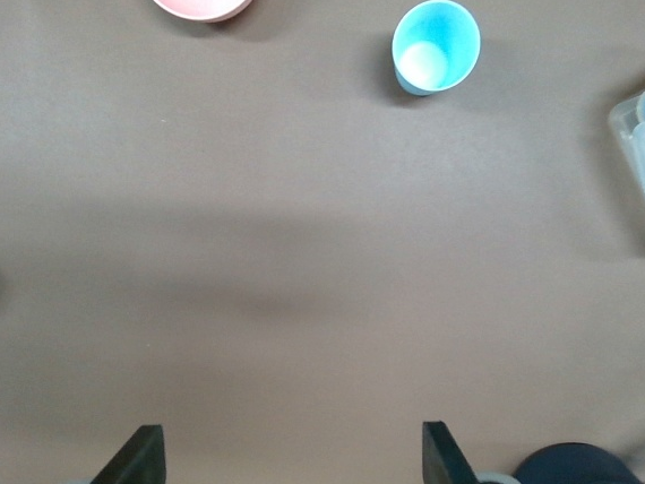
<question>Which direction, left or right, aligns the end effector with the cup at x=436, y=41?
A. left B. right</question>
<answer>B. right</answer>
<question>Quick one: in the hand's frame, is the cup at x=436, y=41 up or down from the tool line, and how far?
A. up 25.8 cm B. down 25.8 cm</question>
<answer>A. up 25.8 cm</answer>
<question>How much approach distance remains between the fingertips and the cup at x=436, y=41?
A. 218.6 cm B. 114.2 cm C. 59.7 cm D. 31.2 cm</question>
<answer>D. 31.2 cm</answer>
